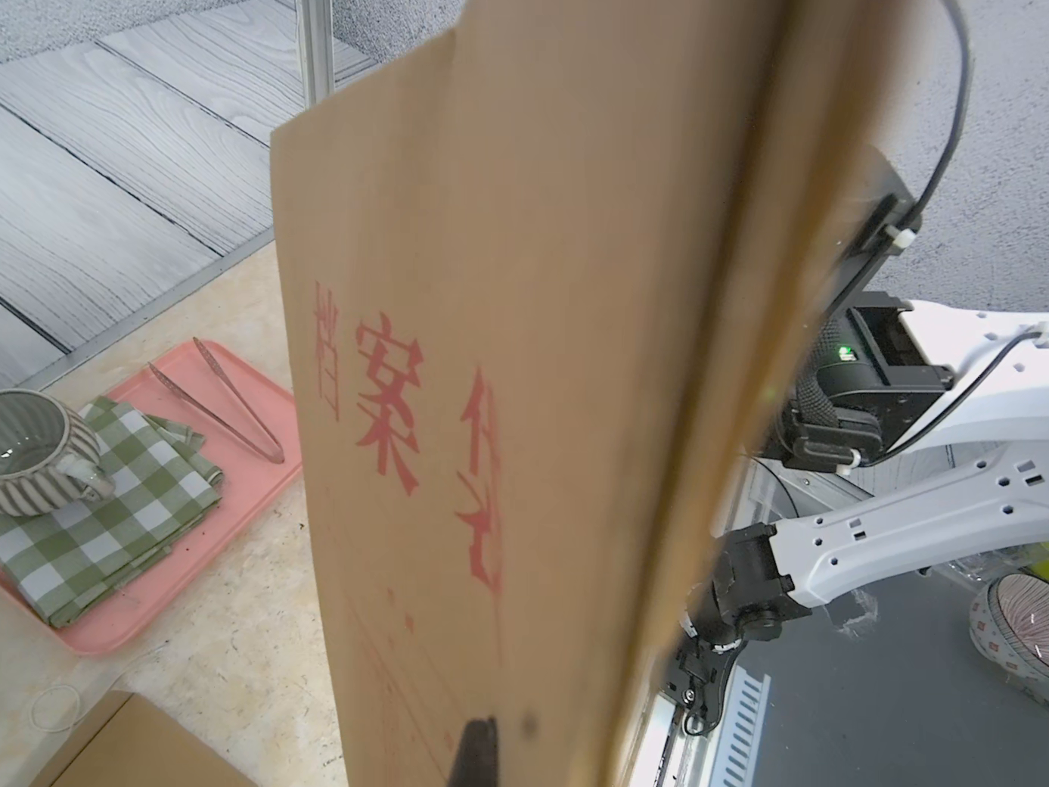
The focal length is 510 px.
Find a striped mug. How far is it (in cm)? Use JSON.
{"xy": [20, 447], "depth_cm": 45.6}
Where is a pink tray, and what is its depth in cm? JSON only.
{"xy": [121, 614], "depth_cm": 44.8}
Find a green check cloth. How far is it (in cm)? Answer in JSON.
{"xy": [70, 555], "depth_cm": 45.2}
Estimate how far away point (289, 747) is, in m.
0.426
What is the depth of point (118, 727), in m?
0.408
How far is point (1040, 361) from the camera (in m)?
0.260
